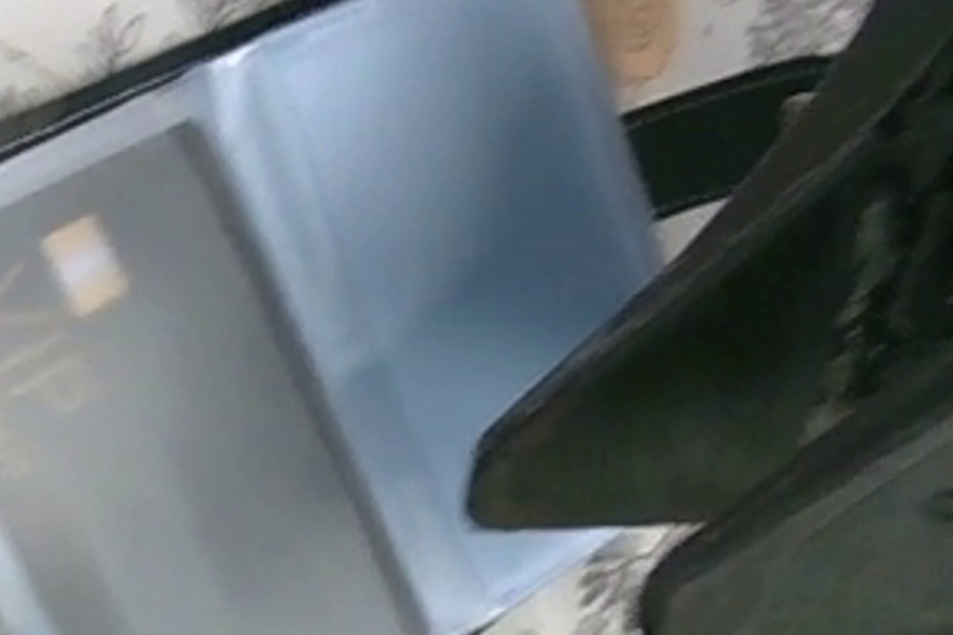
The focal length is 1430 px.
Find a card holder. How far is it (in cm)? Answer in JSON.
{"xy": [114, 362], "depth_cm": 19.1}
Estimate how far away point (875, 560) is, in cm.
15.5
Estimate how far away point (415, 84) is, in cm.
22.2
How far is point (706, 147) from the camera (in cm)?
26.4
